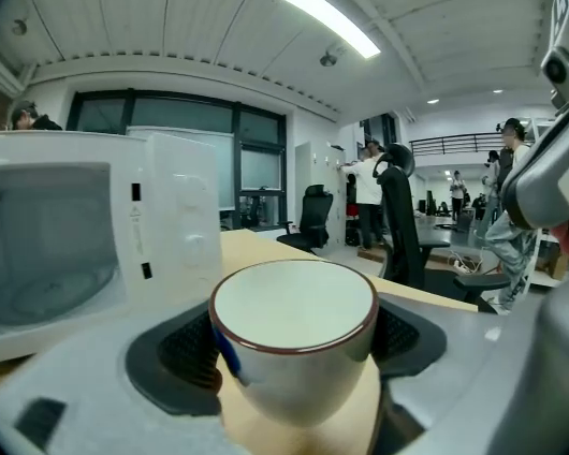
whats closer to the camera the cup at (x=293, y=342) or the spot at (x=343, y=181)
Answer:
The cup at (x=293, y=342).
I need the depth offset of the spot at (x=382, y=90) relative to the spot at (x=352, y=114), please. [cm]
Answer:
-78cm.
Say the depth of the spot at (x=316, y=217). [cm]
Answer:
204cm.
